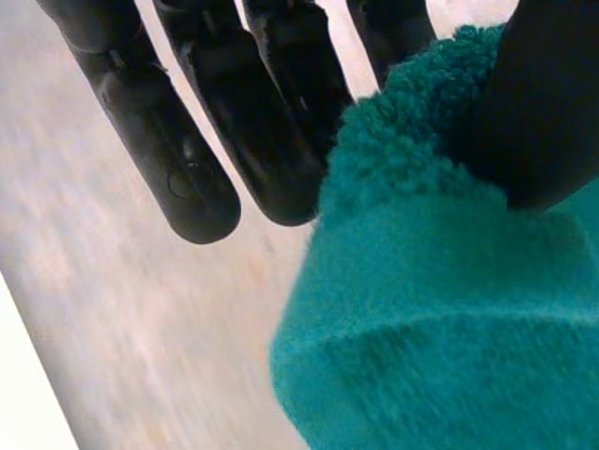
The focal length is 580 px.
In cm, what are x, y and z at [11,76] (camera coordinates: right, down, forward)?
(-43.7, -22.7, 92.9)

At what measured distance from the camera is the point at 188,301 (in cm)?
69.4

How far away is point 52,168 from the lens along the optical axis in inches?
32.78

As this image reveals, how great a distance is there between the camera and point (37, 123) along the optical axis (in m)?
0.874

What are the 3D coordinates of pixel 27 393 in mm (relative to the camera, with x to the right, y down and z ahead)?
(-294, 183, 656)

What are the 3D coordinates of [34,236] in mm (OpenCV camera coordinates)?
(-345, 15, 795)

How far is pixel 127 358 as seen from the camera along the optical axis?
27.02 inches

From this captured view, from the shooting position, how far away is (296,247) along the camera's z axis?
68.2 centimetres

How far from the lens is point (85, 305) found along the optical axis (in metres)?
0.731

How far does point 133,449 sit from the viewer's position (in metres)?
0.642

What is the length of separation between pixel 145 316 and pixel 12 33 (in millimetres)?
561

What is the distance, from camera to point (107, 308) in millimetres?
720

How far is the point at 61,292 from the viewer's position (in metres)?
0.748
